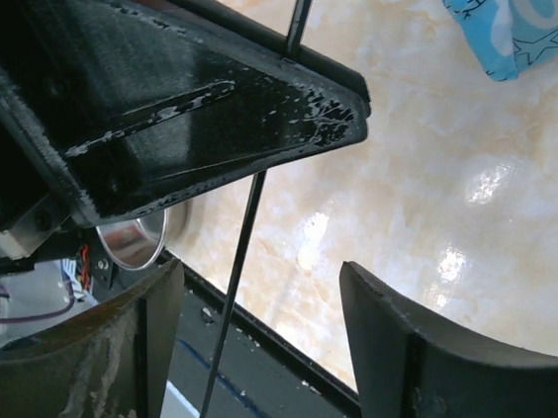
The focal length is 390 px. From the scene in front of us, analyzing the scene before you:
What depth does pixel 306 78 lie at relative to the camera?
0.314ft

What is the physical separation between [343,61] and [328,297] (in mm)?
171

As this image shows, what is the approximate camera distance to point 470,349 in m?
0.07

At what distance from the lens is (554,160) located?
201 millimetres

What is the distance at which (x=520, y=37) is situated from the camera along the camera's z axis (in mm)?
179

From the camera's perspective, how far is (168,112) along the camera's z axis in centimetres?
10.1

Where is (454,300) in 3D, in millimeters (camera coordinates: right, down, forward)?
(107, 56, 237)

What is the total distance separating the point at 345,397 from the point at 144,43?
283mm

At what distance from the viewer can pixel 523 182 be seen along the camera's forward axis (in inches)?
8.27

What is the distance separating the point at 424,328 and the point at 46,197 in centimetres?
10.5

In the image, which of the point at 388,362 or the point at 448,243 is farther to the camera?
the point at 448,243

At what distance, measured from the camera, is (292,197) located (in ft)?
1.01

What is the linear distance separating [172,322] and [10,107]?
0.08 m

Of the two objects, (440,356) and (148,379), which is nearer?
(440,356)

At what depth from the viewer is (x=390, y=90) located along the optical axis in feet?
0.83

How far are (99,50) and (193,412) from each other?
398 mm

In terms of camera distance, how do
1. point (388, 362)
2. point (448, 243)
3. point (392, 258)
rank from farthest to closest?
1. point (392, 258)
2. point (448, 243)
3. point (388, 362)

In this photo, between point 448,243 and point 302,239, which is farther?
point 302,239

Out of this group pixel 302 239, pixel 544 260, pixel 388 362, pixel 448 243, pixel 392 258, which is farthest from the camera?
pixel 302 239

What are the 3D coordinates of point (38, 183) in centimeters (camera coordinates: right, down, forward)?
(-7.0, -0.7, 11.0)

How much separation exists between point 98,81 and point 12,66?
0.061 feet

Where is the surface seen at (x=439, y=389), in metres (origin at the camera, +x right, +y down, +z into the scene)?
(0.028, 0.031, 0.066)

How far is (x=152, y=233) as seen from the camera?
0.42m
